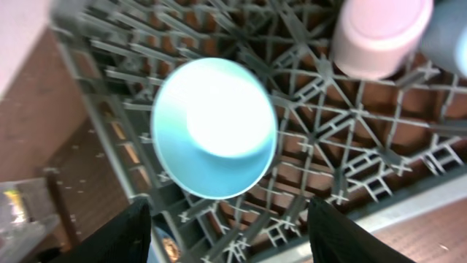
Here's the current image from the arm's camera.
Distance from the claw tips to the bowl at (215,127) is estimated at 14.5cm.
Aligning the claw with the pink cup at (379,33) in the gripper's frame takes 10.6cm right and 6.4cm up.
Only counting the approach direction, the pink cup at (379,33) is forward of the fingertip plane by 11.2cm.
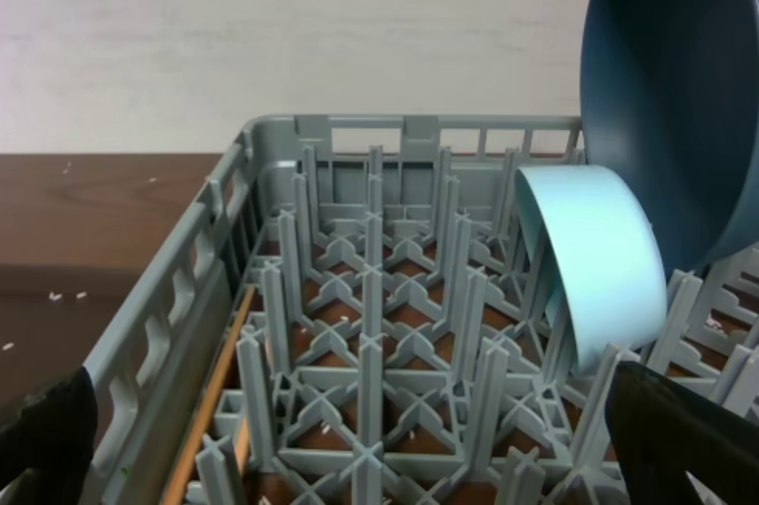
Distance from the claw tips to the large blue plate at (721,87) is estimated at 30.8cm.
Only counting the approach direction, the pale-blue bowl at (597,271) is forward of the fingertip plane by 12.5cm.
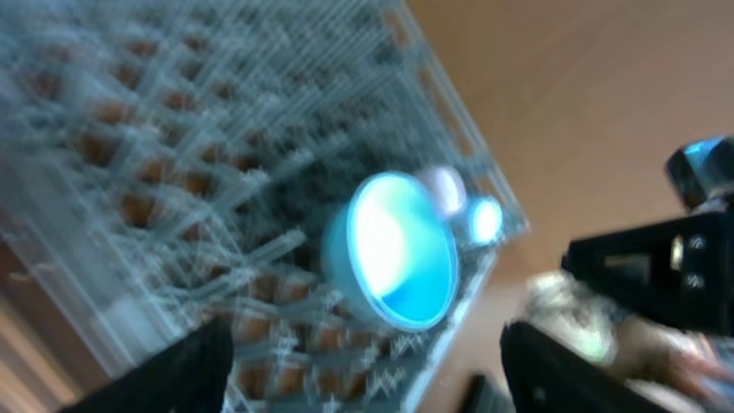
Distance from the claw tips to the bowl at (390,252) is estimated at 23.7cm.
